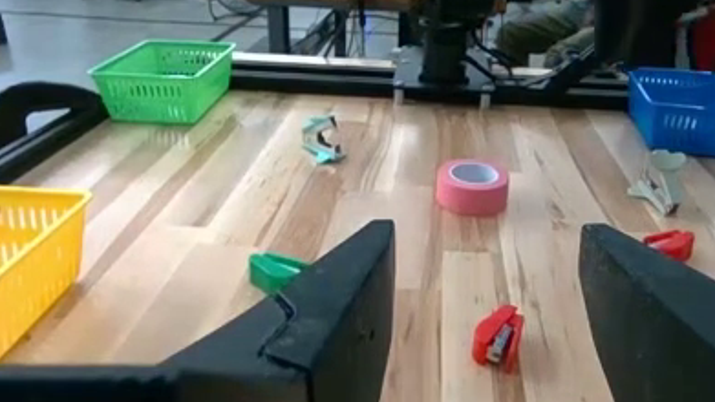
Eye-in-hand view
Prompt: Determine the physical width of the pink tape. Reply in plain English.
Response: I'd estimate 5.7 centimetres.

